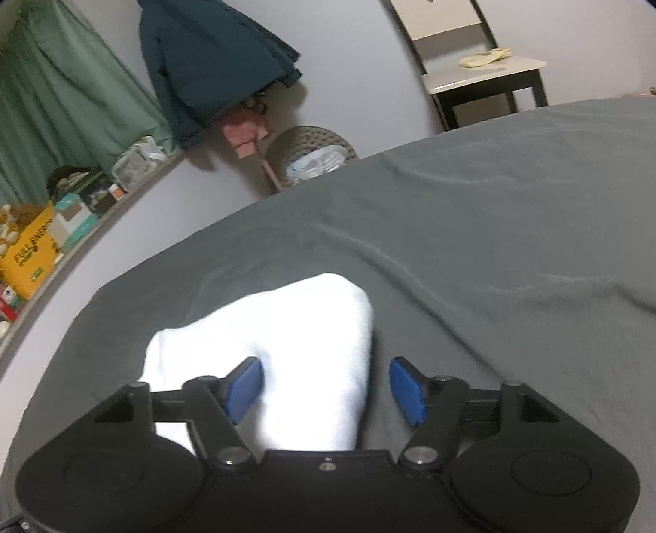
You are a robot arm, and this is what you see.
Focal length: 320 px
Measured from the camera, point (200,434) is 2.4 in away.
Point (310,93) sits 55.5 in from the camera.
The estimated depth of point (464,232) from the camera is 8.7 in.
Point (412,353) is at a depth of 6.7 in.
